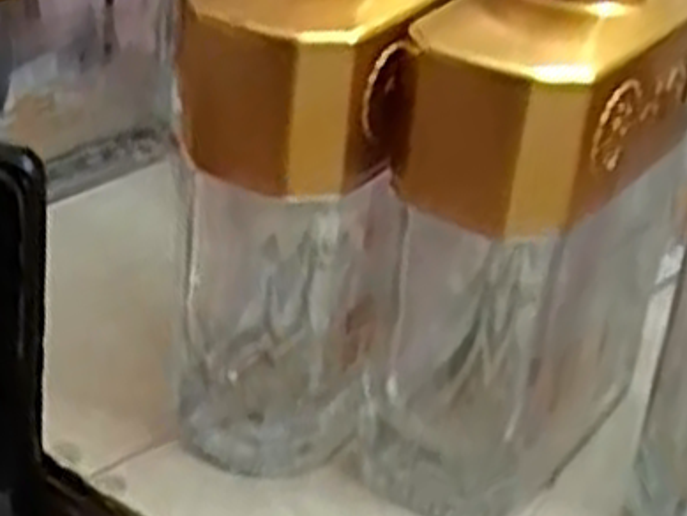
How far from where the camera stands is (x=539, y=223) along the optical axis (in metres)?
0.345

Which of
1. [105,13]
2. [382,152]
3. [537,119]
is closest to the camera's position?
[537,119]

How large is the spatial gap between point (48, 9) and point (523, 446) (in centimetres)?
24.4

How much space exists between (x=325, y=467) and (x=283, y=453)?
0.013 meters

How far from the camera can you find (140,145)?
566 millimetres

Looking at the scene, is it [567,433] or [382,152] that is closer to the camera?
[382,152]

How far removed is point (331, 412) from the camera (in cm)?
40.8

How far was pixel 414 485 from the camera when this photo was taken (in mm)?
412

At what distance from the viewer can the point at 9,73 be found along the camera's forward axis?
0.530 meters

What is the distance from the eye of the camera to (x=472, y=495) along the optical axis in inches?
15.77

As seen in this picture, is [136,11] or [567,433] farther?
[136,11]

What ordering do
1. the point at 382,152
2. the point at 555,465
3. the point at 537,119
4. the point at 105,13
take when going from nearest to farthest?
the point at 537,119 < the point at 382,152 < the point at 555,465 < the point at 105,13

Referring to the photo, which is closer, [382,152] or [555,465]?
[382,152]

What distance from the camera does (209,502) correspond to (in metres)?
0.390

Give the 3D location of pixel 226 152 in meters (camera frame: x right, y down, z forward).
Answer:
(-0.030, -0.027, 0.353)

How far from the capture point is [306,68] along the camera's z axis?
0.333 meters

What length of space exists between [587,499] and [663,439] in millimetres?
28

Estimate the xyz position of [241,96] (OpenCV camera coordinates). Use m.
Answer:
(-0.026, -0.041, 0.345)

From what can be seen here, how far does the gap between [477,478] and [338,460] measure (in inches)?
1.61

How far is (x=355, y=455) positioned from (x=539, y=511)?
0.056 metres

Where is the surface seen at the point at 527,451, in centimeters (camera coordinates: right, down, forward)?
(5.2, 5.5, 39.6)

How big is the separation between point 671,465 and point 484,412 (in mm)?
55

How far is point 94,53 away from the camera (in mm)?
553
